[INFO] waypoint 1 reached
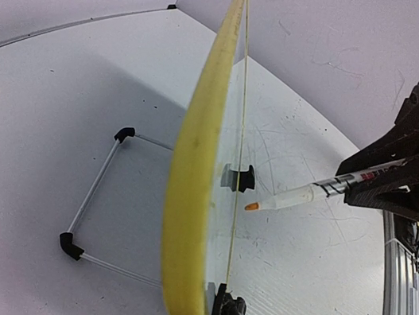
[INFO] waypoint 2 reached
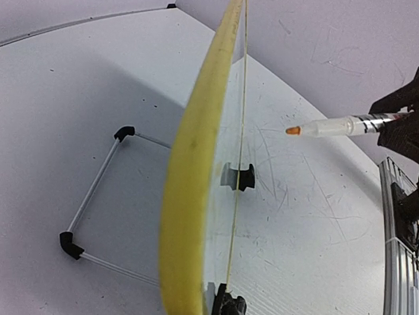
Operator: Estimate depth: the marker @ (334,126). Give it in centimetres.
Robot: 12.3
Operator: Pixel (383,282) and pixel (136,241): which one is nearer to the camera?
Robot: pixel (136,241)
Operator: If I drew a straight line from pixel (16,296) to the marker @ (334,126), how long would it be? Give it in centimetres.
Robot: 24.7
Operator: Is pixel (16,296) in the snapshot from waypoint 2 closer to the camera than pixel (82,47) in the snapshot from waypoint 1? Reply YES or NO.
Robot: YES
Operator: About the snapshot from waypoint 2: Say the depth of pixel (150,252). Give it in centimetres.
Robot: 23.6
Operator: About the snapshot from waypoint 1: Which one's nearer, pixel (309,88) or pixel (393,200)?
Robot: pixel (393,200)
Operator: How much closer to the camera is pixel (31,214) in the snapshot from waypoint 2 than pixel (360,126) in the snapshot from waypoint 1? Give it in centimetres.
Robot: 44.7
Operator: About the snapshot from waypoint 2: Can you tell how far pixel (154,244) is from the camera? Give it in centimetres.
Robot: 24.4
